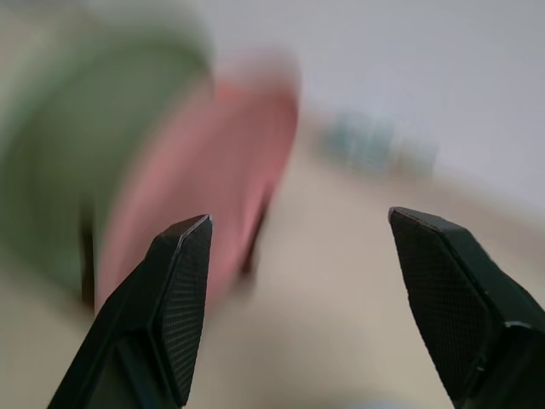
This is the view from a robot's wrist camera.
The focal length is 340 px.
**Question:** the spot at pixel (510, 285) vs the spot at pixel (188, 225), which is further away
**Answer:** the spot at pixel (188, 225)

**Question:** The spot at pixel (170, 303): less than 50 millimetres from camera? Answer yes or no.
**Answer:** no

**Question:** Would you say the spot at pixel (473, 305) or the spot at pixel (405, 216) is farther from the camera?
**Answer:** the spot at pixel (405, 216)

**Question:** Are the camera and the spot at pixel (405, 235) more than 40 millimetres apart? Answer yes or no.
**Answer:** yes

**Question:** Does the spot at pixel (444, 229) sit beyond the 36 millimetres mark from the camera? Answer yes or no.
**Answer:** yes

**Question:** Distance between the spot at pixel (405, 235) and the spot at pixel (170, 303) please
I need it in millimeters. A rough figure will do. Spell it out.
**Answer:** sixty-three millimetres

